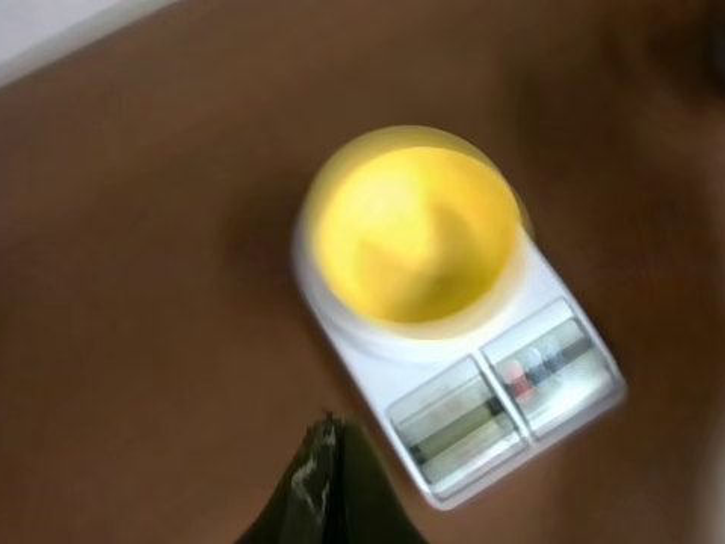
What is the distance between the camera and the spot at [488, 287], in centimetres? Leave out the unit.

27.2

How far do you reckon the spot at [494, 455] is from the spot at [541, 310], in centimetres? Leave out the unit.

9.9

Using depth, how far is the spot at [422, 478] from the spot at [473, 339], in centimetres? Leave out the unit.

9.4

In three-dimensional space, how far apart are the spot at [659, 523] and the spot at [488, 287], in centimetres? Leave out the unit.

19.7

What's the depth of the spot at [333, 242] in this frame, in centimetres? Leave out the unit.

30.4

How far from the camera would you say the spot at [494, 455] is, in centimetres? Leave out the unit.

31.3

